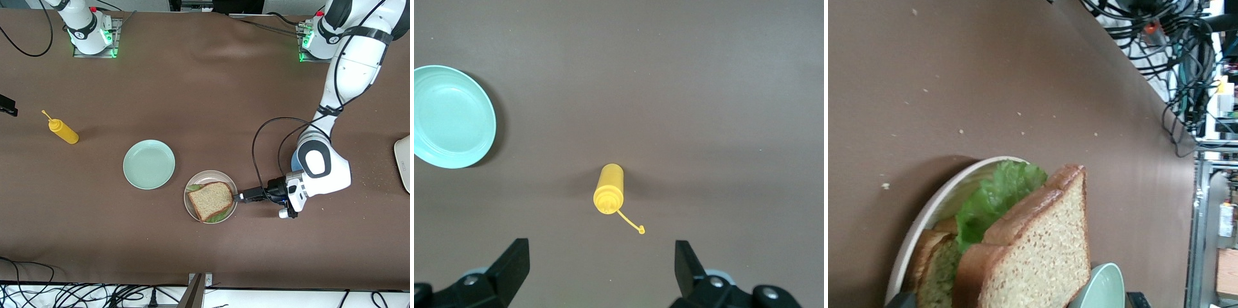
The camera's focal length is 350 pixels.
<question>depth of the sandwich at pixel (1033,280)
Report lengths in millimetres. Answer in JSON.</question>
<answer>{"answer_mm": 223}</answer>
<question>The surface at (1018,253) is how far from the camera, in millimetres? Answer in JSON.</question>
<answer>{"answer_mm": 208}</answer>
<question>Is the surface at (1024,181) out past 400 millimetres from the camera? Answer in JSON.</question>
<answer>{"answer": false}</answer>
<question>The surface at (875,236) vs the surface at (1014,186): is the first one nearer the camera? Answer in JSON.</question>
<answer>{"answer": true}</answer>
